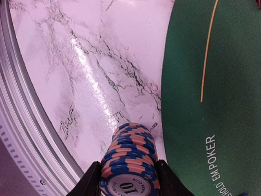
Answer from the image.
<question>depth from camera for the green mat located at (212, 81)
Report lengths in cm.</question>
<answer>11.0 centimeters.</answer>
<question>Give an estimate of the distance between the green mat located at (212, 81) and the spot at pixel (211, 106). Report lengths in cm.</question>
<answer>It's about 2.2 centimeters.</answer>
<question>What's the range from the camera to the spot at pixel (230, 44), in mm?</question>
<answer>It's 100 millimeters away.</answer>
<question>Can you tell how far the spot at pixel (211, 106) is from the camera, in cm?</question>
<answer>The spot at pixel (211, 106) sits about 11.4 centimeters away.</answer>
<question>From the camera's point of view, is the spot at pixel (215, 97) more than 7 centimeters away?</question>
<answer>yes</answer>
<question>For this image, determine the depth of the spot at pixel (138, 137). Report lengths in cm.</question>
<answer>Looks like 10.1 centimeters.</answer>
